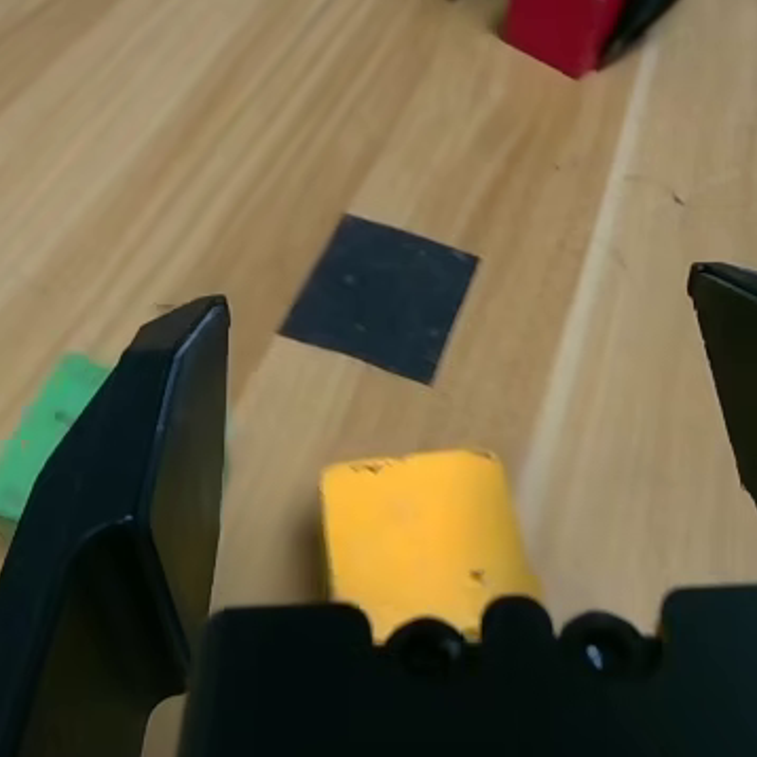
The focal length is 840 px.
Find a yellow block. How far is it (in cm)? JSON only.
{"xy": [421, 536], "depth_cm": 17.2}
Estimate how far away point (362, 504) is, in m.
0.17
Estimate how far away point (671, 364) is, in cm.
25.0
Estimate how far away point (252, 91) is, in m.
0.32
